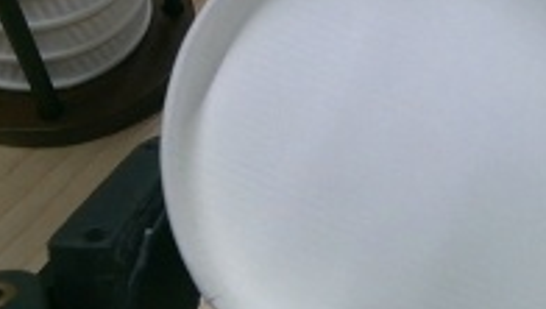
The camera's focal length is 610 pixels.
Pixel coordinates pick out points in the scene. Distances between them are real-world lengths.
The vector from the point at (71, 1) to the point at (305, 68) has a length of 14.3 cm.
For the point at (494, 109) versus the point at (71, 1), the deeper object is the point at (71, 1).
The segment joining the point at (182, 160) and the point at (511, 265) has a length of 3.9 cm.
The point at (511, 265) sits 6.5 cm from the camera.
The estimated depth of the point at (182, 160) from the camera is 7.3 cm.
The z-distance from the camera to the point at (477, 107) is 6.6 cm.
